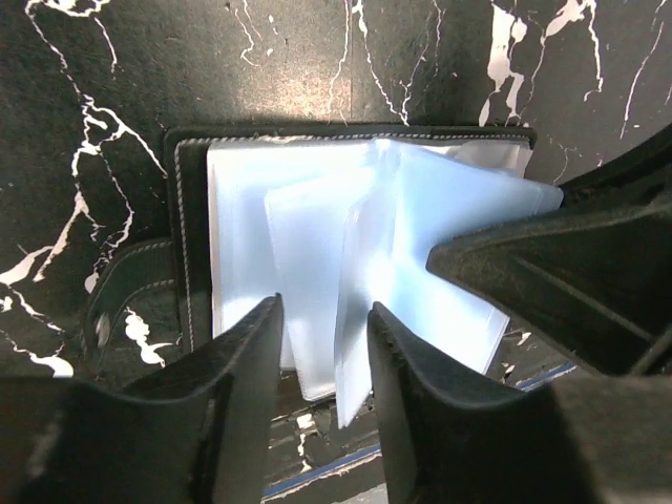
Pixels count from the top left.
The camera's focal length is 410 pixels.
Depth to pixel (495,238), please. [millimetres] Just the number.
146
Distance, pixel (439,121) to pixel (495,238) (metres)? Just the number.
0.056
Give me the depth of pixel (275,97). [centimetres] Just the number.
13.8
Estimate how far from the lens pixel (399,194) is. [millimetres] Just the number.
170
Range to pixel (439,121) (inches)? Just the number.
6.6
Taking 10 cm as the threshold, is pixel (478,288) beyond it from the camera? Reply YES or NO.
YES.
